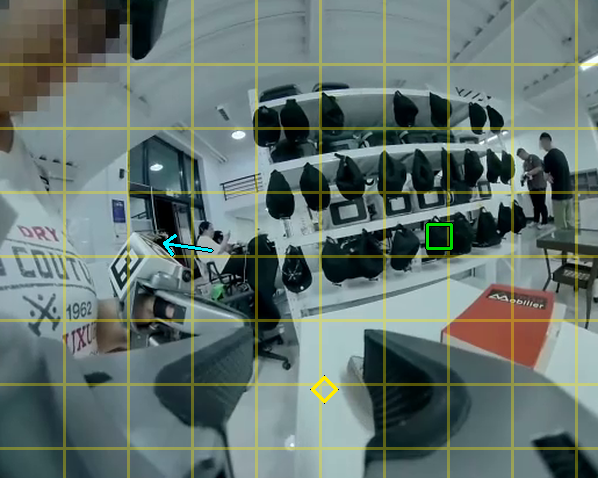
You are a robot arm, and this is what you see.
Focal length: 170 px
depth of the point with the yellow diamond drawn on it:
26.6 cm
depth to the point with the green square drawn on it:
80.8 cm
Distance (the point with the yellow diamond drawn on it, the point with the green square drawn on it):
96.3 cm
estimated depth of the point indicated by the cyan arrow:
322.5 cm
